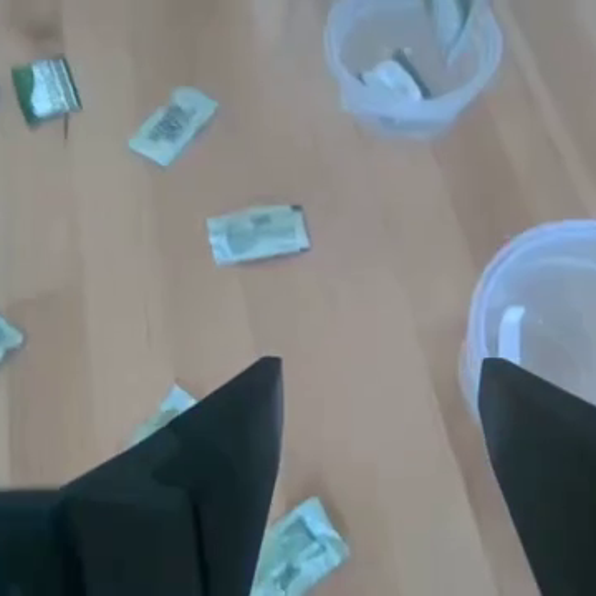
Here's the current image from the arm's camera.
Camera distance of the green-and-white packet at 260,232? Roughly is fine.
Maybe 34 cm.
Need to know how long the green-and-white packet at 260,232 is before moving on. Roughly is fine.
Somewhere around 6 cm.
